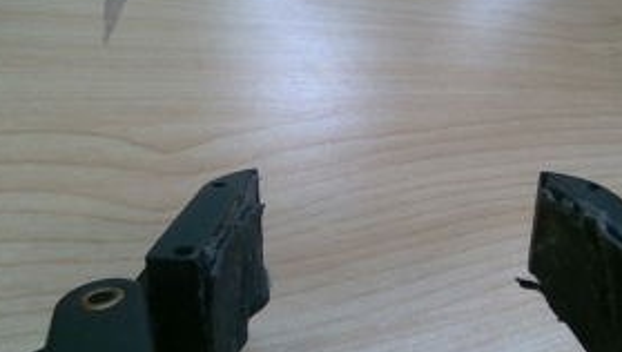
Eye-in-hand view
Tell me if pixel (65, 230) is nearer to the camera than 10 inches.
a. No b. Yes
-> b.
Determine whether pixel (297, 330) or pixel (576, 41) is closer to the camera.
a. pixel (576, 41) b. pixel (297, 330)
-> b.
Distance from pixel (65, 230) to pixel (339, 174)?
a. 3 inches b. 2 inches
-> a.
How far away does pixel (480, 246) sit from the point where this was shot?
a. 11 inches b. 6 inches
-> b.
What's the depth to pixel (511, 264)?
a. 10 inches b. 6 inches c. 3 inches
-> b.
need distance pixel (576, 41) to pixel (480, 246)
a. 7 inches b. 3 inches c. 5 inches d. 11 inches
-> a.
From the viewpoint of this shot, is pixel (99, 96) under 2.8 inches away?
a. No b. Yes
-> a.
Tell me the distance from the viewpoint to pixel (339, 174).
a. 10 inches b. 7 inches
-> b.
